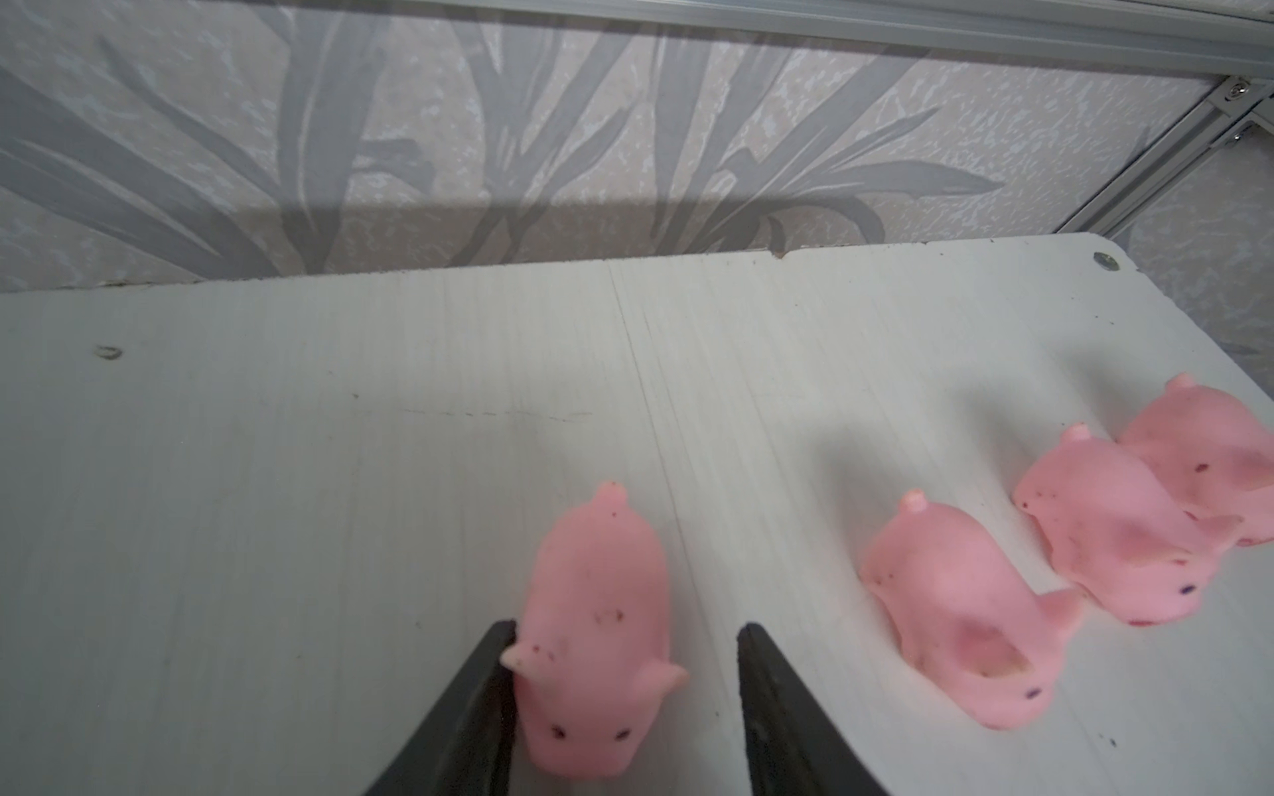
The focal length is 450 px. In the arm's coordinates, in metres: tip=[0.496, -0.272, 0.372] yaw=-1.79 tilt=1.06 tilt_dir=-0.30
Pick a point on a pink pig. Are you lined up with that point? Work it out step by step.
Pink pig: pixel (592, 640)
Going straight down, the gripper lands at: (631, 654)
Offset right in the picture ~ -0.009 m
Offset up in the picture ~ 0.001 m
Picture right, in the arm's axes = (cos(yaw), sin(yaw)) = (cos(-1.79), sin(-1.79)) = (-0.217, -0.976)
Picture up, in the arm's axes = (-sin(yaw), cos(yaw)) = (0.976, -0.217)
Move = offset right * picture right + offset up * picture up = -0.009 * (-0.217, -0.976) + 0.001 * (0.976, -0.217) = (0.003, 0.009) m
Goal = tip + move = (0.496, -0.272) + (0.003, 0.009) = (0.499, -0.263) m
Length of the move = sqrt(0.003**2 + 0.009**2) = 0.009 m
Lined up (within 0.02 m)? 0.009 < 0.02, so yes
